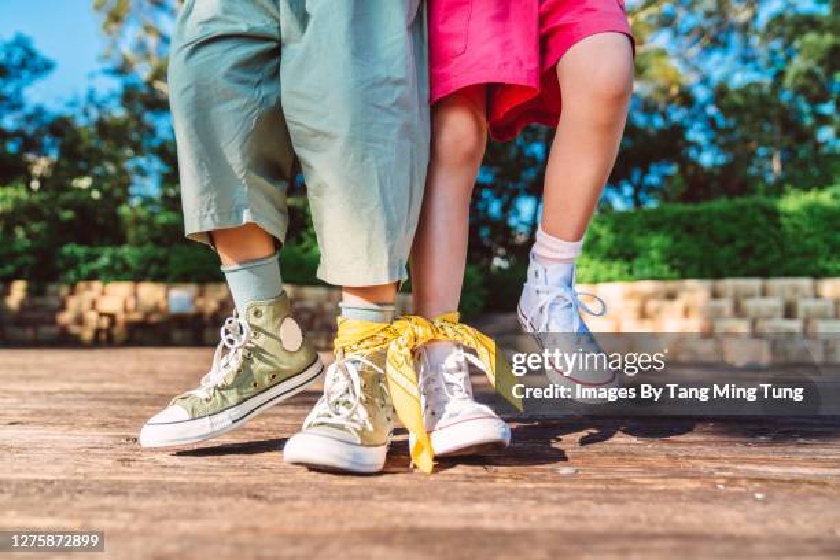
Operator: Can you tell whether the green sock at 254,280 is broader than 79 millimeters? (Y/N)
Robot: N
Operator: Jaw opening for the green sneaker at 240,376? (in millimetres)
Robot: Somewhere near 84 millimeters.
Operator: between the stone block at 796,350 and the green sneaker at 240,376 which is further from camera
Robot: It would be the stone block.
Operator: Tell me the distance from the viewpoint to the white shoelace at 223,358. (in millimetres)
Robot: Its depth is about 1089 millimeters.
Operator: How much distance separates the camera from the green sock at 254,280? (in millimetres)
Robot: Estimated at 1092 millimeters.
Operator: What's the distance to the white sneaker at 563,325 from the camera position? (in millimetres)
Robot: Depth: 1179 millimeters.
